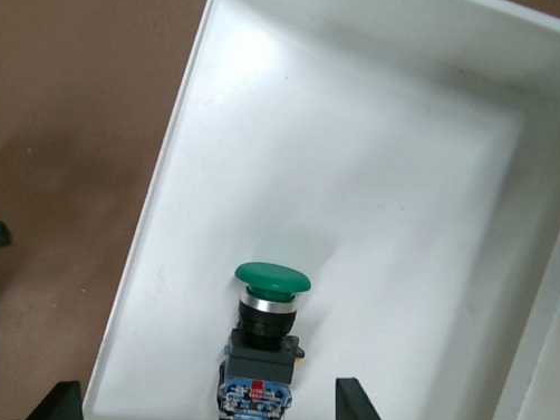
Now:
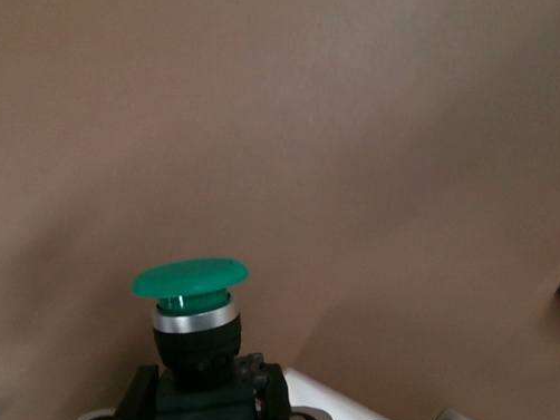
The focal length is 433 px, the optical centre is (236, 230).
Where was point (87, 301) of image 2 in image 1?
out of view
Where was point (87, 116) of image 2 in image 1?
out of view
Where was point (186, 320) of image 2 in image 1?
moved
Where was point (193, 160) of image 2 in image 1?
out of view
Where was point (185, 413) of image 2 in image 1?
moved
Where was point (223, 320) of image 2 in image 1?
moved
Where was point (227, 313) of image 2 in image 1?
moved
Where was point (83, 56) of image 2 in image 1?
out of view
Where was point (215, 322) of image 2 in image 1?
moved
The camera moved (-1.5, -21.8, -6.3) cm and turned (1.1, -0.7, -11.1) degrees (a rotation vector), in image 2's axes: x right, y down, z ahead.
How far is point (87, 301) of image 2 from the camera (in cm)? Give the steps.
Same point in image 1: out of view, so can't triangulate
Depth ≈ 36.9 cm
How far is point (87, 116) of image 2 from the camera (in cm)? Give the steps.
Same point in image 1: out of view, so can't triangulate
Depth ≈ 35.4 cm
